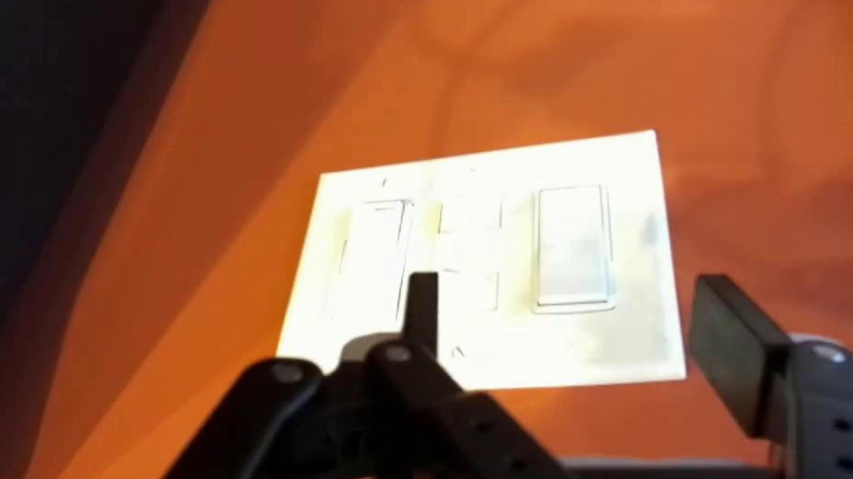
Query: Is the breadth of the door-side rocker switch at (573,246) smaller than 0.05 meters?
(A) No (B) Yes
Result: B
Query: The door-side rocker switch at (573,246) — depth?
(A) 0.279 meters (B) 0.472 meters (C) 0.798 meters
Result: A
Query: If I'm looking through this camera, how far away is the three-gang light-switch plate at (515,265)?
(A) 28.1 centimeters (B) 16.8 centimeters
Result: A
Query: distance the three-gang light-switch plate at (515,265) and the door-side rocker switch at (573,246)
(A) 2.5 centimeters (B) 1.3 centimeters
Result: A
